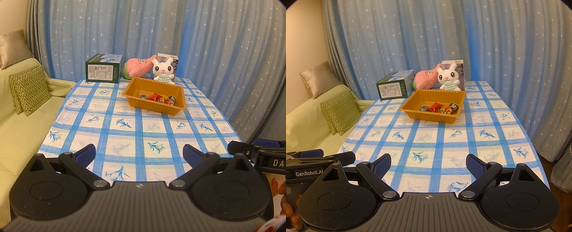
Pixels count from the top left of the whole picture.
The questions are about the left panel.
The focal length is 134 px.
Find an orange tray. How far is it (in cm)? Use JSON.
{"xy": [139, 104], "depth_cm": 58.0}
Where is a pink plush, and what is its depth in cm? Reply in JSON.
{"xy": [139, 67], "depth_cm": 80.2}
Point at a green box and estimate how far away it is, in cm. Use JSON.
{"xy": [102, 69], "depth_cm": 72.5}
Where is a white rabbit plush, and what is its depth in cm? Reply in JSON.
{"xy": [163, 69], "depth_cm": 73.5}
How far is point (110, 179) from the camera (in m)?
0.316
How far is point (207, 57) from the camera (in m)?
0.880
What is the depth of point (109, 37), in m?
0.945
